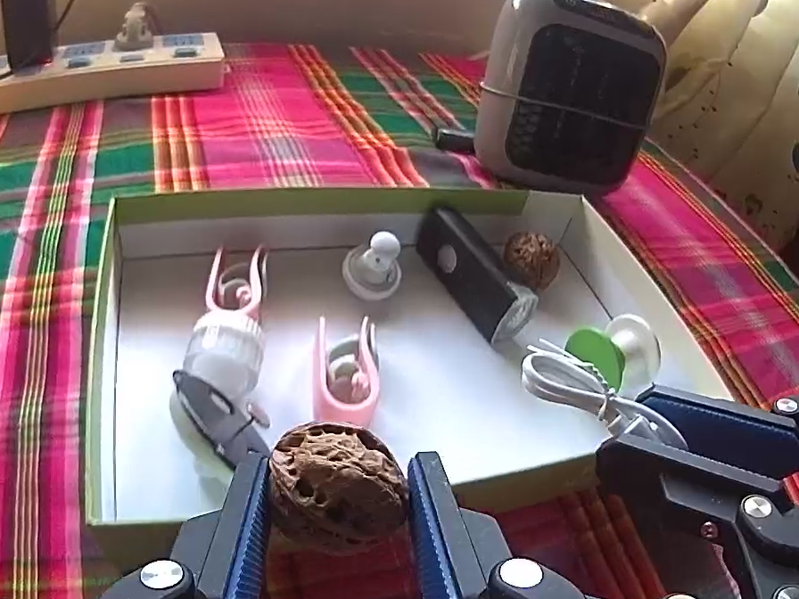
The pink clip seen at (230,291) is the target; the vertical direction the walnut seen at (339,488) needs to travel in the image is up.
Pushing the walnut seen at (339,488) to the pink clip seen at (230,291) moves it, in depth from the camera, farther
